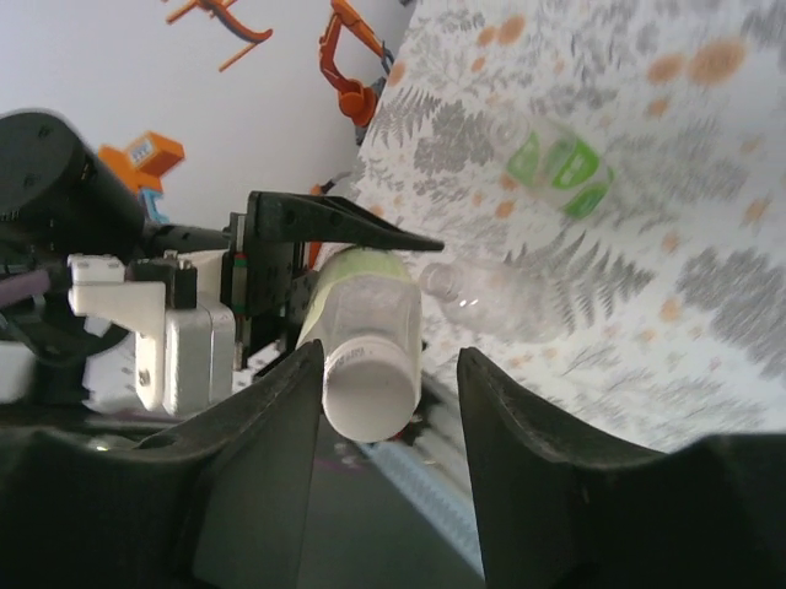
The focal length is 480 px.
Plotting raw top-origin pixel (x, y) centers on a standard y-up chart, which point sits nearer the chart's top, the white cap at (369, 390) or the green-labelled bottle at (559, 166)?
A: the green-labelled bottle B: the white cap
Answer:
B
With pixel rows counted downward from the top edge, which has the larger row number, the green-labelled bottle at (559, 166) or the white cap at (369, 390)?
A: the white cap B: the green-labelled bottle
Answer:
A
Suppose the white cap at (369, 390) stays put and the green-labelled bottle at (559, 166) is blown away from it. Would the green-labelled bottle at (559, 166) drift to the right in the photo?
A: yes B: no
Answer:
A
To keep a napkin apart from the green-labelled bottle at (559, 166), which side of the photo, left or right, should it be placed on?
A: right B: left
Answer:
B
